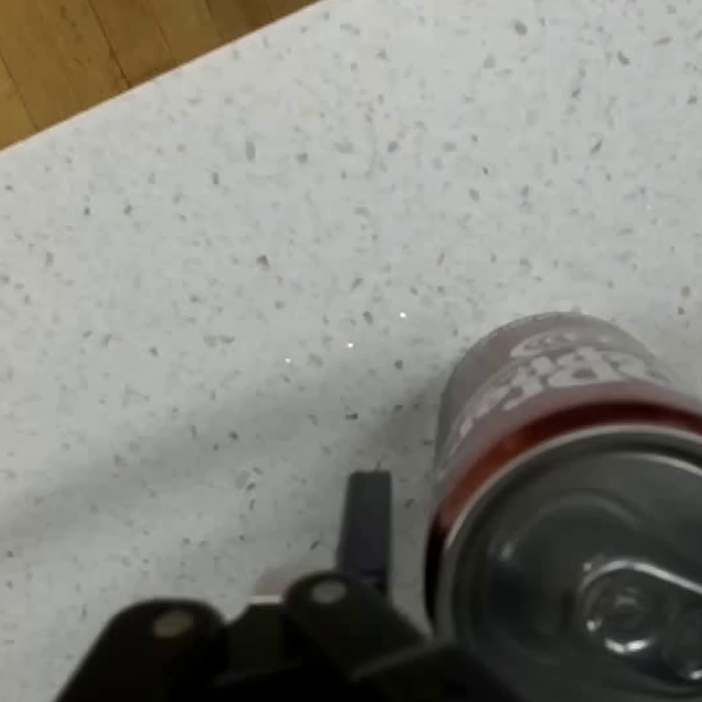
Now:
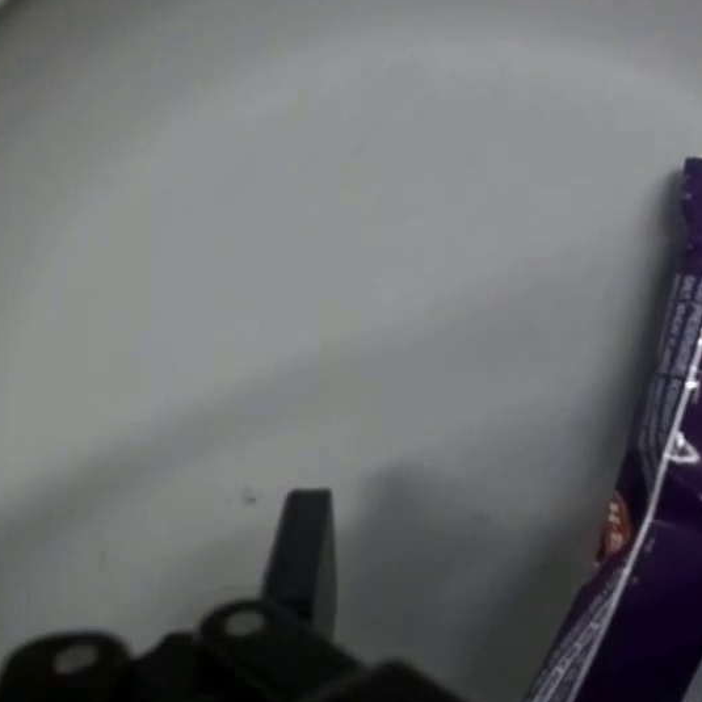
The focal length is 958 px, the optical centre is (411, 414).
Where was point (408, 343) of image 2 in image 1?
out of view
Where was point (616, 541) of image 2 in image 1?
out of view
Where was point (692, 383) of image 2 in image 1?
out of view
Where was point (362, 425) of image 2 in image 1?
out of view
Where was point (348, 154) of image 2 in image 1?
out of view
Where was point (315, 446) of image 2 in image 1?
out of view
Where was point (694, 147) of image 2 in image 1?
out of view
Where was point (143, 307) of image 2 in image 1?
out of view
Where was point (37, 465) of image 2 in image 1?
out of view
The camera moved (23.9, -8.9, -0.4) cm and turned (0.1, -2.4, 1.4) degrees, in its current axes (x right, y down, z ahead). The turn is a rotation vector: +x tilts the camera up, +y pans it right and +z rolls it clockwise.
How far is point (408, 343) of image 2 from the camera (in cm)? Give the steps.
Match in image 1: out of view, so can't triangulate
Depth by eye ≈ 19.1 cm
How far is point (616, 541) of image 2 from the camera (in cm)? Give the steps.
Match in image 1: out of view, so can't triangulate
Depth by eye ≈ 17.8 cm
